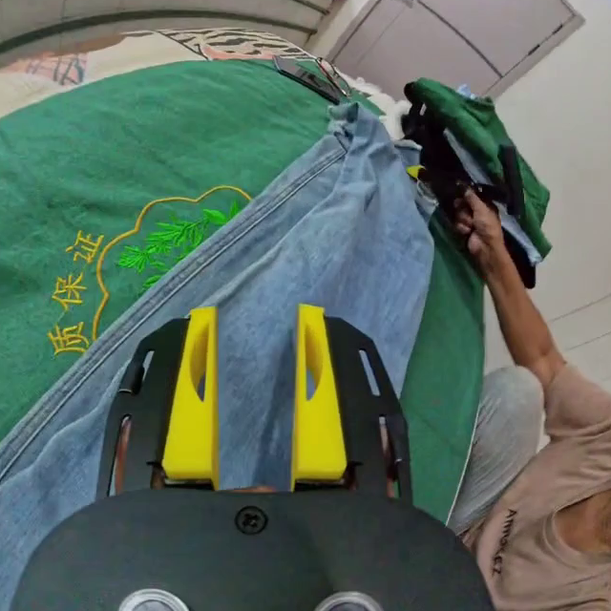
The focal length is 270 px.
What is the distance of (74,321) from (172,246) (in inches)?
4.68

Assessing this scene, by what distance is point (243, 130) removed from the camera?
370 millimetres

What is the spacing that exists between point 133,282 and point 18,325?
11.4 centimetres

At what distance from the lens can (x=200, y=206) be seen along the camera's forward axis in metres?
0.28

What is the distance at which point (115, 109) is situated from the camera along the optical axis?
0.804 feet

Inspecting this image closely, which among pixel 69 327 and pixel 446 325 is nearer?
pixel 69 327

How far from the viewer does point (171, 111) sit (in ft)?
0.98

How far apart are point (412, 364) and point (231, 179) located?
352 mm

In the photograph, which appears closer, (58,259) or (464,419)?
(58,259)

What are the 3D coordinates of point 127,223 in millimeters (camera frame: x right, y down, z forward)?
(-176, -85, 224)

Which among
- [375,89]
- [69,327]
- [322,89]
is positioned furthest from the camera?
[375,89]

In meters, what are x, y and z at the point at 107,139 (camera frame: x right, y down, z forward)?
(-0.228, -0.206, 0.230)

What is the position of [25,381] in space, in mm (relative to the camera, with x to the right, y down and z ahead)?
(-218, 59, 129)

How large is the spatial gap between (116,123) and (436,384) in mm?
583

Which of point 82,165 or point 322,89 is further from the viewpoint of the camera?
point 322,89

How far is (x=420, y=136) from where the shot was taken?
60.7cm

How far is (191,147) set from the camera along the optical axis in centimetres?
30.1

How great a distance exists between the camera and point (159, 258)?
23.3cm

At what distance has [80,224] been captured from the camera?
0.20 meters

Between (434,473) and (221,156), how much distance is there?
21.46 inches

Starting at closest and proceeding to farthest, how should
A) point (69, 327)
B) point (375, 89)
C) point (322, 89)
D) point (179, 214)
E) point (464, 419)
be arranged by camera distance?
point (69, 327)
point (179, 214)
point (464, 419)
point (322, 89)
point (375, 89)

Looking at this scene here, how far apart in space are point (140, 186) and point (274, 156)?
0.21 meters

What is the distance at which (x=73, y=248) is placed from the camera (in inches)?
7.33
